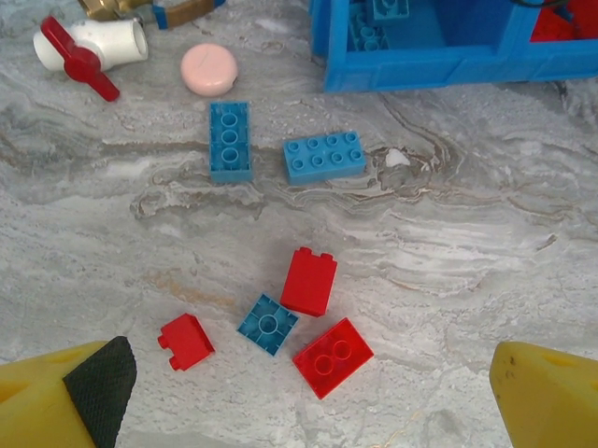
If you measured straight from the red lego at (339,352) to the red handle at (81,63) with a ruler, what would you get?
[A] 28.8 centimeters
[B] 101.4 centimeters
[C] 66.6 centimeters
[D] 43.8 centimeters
A

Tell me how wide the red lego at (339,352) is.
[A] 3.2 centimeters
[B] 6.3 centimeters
A

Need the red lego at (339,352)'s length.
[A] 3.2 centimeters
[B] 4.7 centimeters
B

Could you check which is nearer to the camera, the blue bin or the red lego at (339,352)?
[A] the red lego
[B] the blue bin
A

